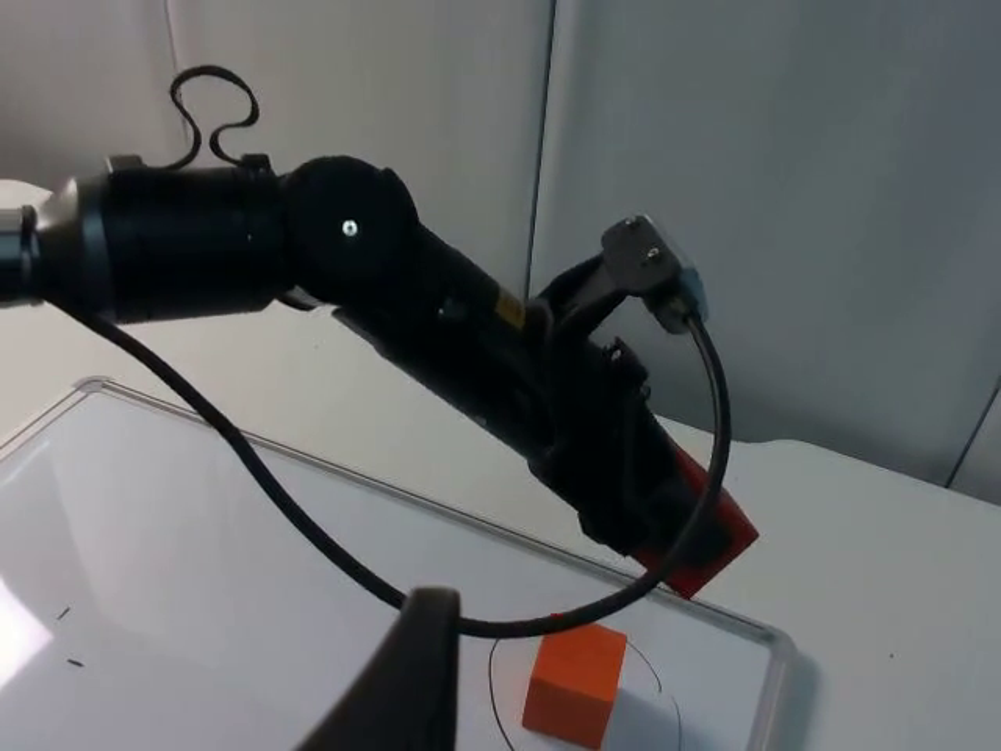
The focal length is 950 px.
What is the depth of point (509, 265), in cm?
89.2
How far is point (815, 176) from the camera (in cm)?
71.0
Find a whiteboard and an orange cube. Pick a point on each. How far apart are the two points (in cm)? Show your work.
Whiteboard: pixel (172, 618), depth ≈ 62.0 cm
Orange cube: pixel (579, 664), depth ≈ 53.6 cm
Difference across the image ≈ 25.6 cm
Depth difference = 62.0 − 53.6 = 8.4 cm
Distance = √(difference across the image² + depth difference²) = √(25.6² + 8.4²) = 26.9 cm
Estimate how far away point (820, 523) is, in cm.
73.8
